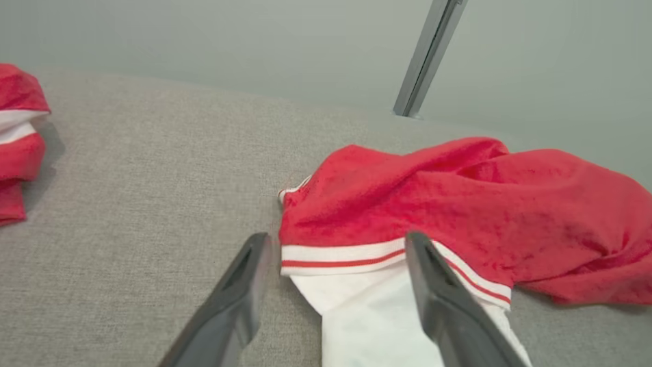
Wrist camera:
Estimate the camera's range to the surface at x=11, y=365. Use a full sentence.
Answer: Looking through the camera, the surface at x=11, y=365 is about 5.6in away.
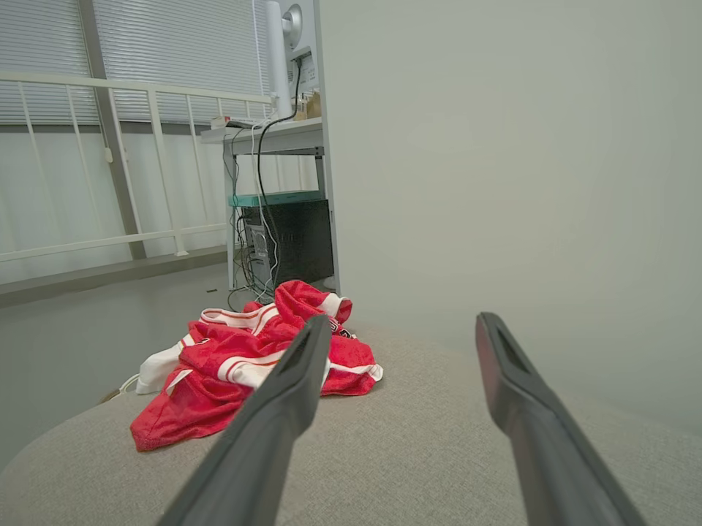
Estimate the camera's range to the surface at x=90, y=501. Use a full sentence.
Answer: Looking through the camera, the surface at x=90, y=501 is about 12.0in away.
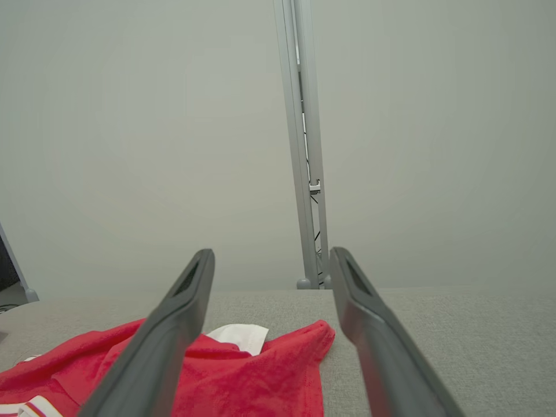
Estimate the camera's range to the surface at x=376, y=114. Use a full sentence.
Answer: Looking through the camera, the surface at x=376, y=114 is about 23.7in away.
